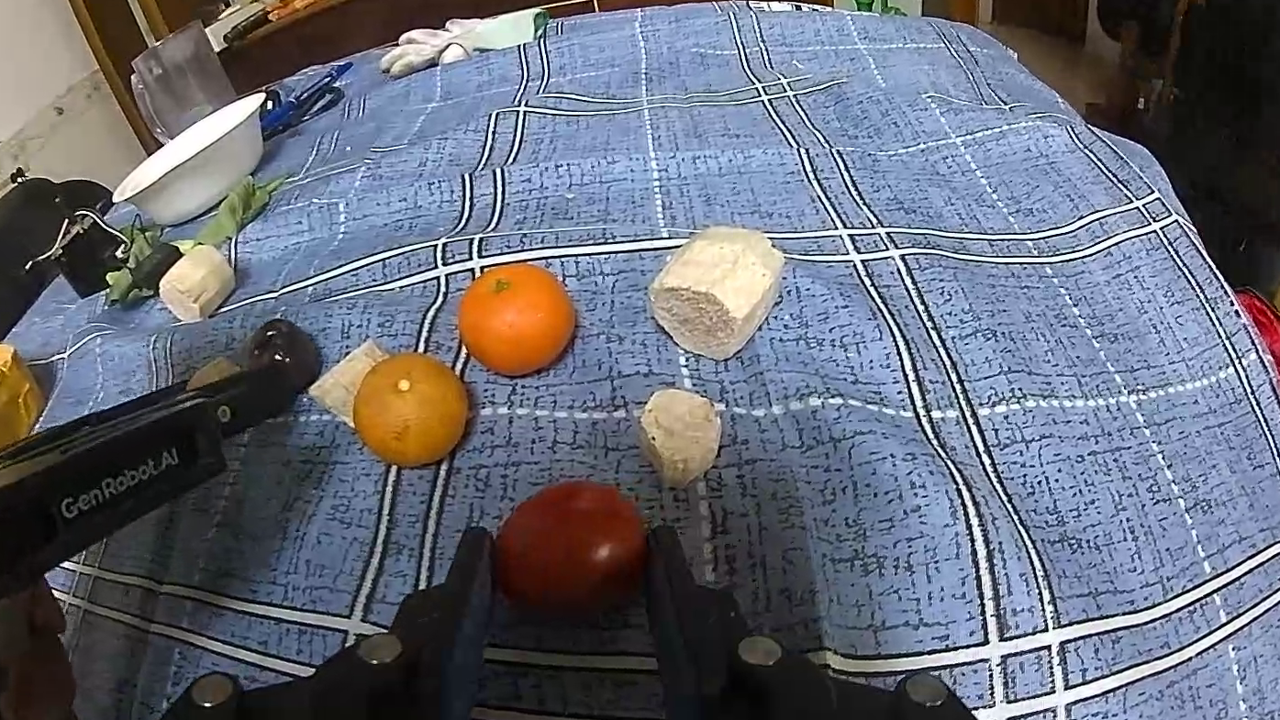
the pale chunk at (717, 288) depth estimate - 145 mm
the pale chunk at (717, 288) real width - 31 mm
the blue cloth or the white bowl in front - The blue cloth
